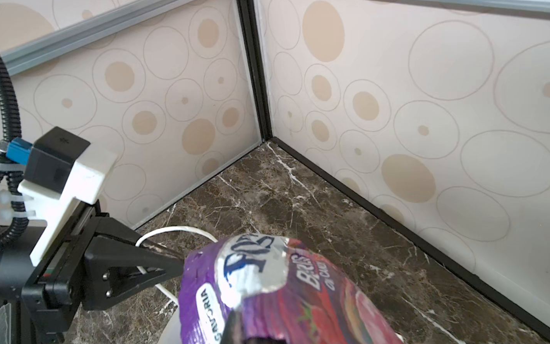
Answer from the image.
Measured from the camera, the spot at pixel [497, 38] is 339 mm away.
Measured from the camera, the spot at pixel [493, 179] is 430 mm away.
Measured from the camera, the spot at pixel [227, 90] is 710 mm away.
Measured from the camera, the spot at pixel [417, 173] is 526 mm away.
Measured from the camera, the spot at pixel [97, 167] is 164 mm away.
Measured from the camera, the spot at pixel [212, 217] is 649 mm away.
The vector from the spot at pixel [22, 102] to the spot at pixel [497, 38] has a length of 723 mm.
